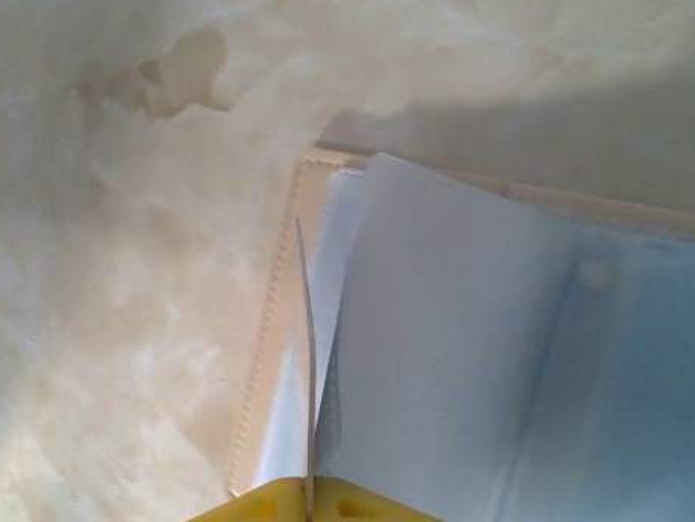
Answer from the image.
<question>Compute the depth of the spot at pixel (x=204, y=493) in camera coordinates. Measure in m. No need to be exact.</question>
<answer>0.19</answer>
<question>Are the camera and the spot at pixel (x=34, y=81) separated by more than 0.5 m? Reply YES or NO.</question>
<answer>NO</answer>
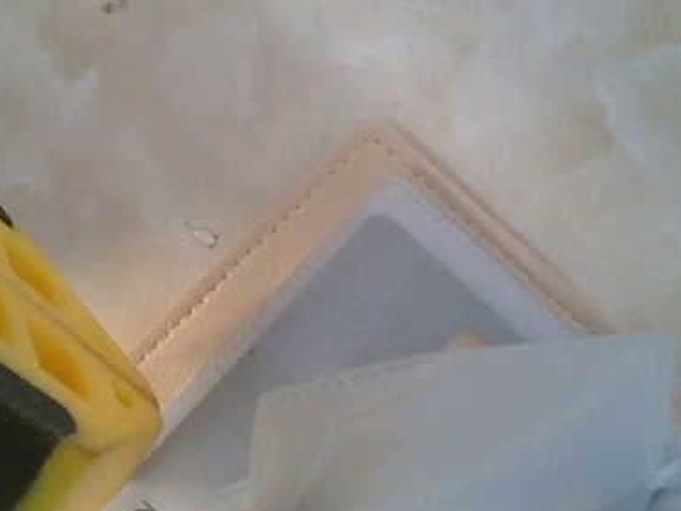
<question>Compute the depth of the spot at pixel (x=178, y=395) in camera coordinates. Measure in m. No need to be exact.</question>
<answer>0.13</answer>
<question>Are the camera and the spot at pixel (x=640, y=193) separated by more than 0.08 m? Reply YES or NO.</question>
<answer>YES</answer>
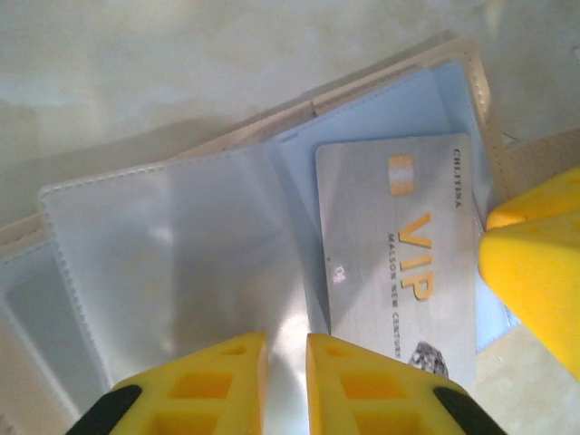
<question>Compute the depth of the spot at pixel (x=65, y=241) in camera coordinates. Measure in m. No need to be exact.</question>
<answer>0.08</answer>
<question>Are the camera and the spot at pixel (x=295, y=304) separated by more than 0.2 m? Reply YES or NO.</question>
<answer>NO</answer>
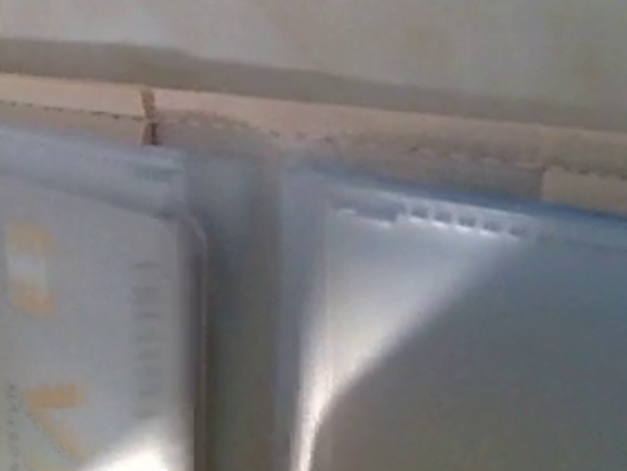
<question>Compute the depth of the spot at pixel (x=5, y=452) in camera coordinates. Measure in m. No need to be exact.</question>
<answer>0.11</answer>
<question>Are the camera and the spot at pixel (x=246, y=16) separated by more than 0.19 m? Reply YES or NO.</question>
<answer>NO</answer>
